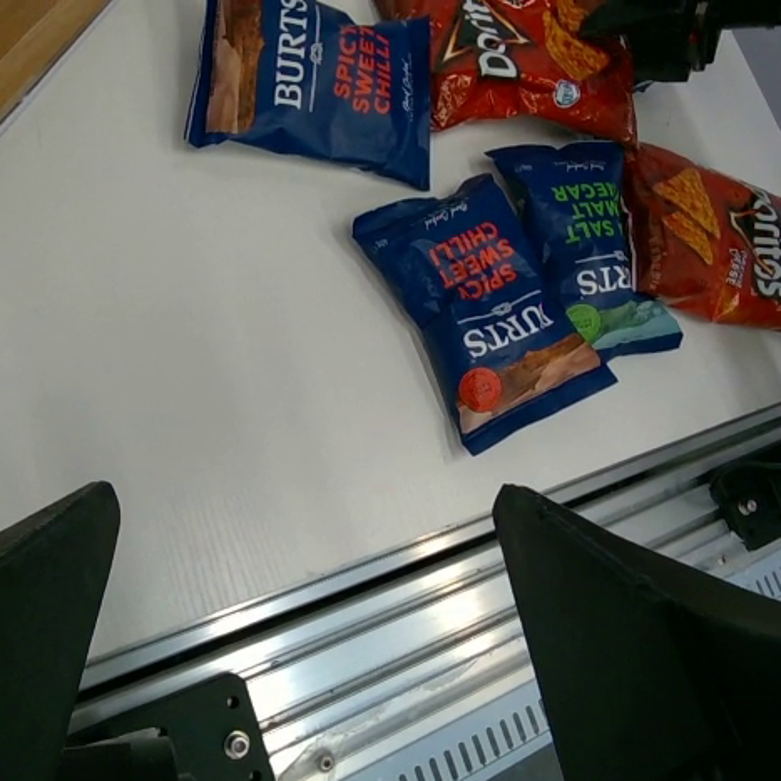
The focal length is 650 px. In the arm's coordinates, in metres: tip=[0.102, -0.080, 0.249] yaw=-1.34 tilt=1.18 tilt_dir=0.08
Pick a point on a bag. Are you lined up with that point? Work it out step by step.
Bag: at (295, 79)
Going straight down, the gripper lands at: (165, 556)
Offset right in the image ≈ 0.058 m
Offset up in the image ≈ 0.315 m
Image right, in the arm's axes = (cos(yaw), sin(yaw)) = (cos(-1.34), sin(-1.34)) = (0.229, -0.973)
Image up, in the arm's axes = (-sin(yaw), cos(yaw)) = (0.973, 0.229)
Move = offset right · image right + offset up · image up = 0.058 · (0.229, -0.973) + 0.315 · (0.973, 0.229) = (0.320, 0.016) m
Target = tip + move = (0.102, -0.080) + (0.320, 0.016) = (0.422, -0.064) m
Distance to move = √(0.320² + 0.016²) = 0.320 m
Lined up (within 0.02 m)? 0.320 ≥ 0.02, so no
